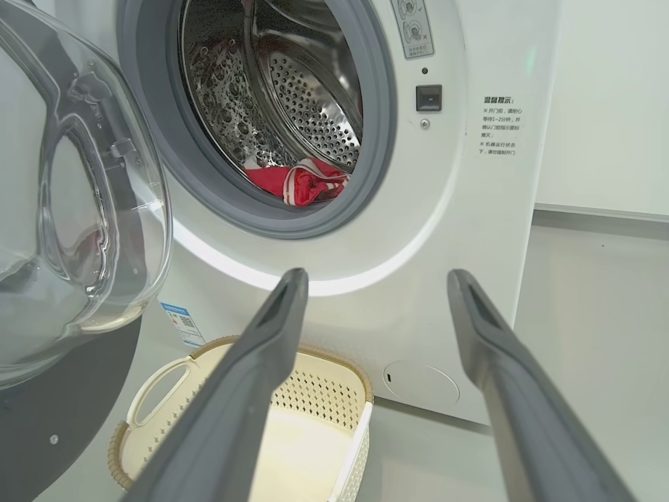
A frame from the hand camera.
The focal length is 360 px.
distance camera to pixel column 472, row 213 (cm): 31.9
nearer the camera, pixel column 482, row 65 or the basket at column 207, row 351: pixel column 482, row 65
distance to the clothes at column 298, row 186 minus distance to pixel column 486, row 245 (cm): 15.9
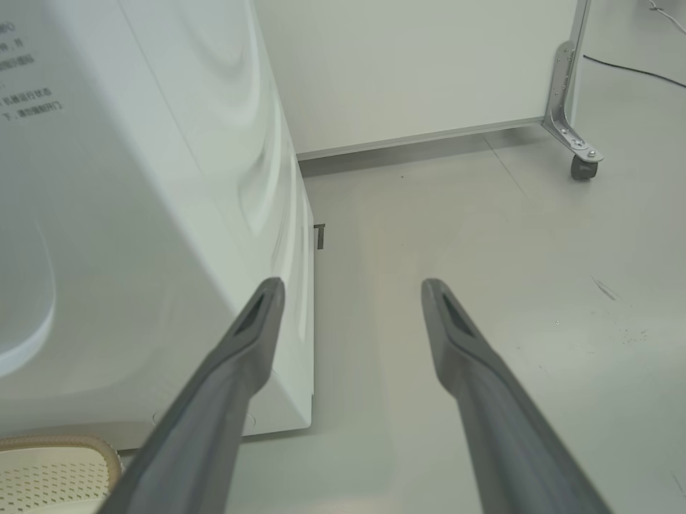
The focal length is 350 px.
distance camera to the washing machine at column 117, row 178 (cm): 18.3
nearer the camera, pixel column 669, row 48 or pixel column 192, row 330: pixel column 192, row 330
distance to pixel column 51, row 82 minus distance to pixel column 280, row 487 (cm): -24.4
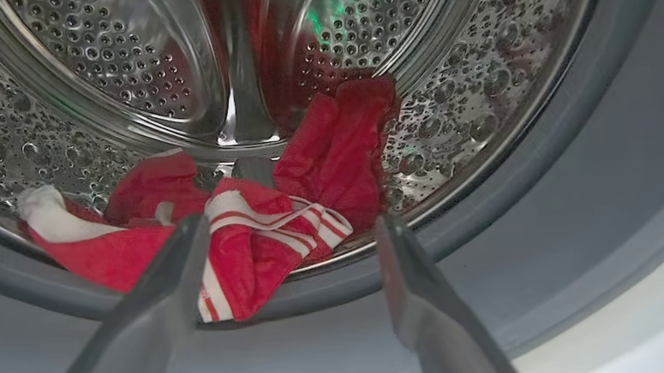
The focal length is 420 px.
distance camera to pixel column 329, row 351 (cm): 18.5
